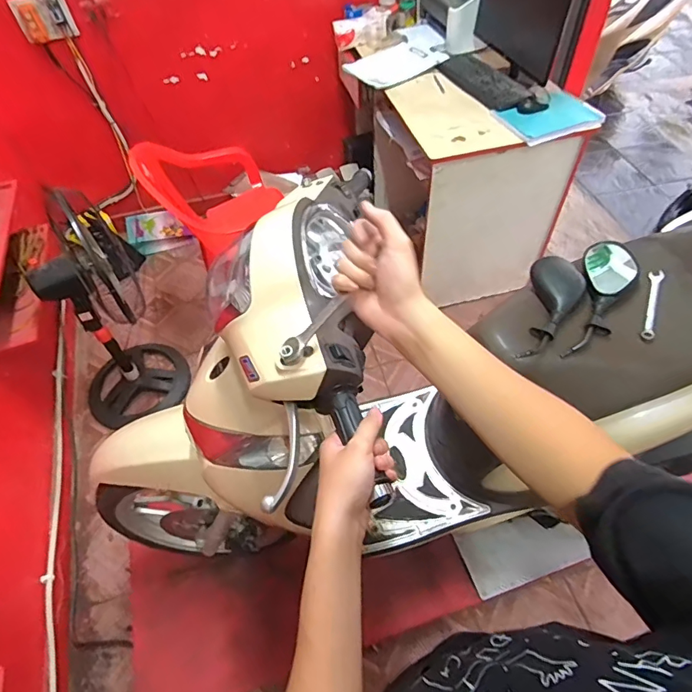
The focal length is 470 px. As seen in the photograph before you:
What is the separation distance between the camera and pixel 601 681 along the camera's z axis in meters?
0.277

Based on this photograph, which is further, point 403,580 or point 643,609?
point 403,580

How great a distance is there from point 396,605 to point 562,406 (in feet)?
3.671

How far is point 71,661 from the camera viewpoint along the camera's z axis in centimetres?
127.6

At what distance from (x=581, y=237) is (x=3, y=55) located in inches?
97.43

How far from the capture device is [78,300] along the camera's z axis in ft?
4.756

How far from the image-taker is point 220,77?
1985mm

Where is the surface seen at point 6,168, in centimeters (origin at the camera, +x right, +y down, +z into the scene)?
(-136.2, -71.4, 187.9)

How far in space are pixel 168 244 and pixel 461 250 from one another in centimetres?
138.4

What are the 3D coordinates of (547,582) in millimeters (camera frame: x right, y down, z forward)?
(593, 696, 1375)

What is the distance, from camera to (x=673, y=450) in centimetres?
99.2

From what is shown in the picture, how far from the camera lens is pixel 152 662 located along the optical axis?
1.201 metres

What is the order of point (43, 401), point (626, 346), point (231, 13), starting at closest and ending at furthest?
point (626, 346) → point (43, 401) → point (231, 13)

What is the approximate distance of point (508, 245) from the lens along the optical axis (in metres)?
1.781

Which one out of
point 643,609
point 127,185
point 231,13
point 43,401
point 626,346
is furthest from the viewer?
point 127,185

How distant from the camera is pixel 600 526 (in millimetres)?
399

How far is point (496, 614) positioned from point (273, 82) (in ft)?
7.181

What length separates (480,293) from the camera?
1951 mm

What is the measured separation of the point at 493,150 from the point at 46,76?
168.4 cm

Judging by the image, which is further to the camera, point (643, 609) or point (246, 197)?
point (246, 197)

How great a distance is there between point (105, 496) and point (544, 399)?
109.5 cm

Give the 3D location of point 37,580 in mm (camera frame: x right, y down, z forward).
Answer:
(-846, 644, 1283)

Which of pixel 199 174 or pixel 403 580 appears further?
pixel 199 174
